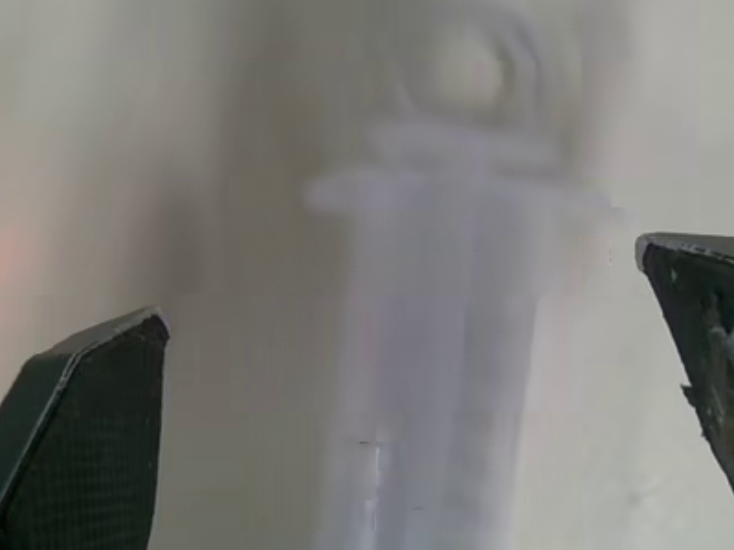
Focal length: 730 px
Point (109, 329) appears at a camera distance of 4 inches.
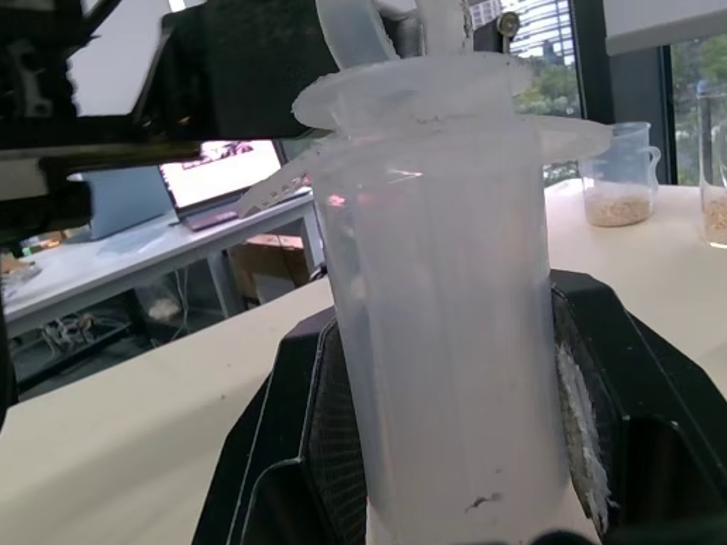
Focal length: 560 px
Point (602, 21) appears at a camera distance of 33 inches.
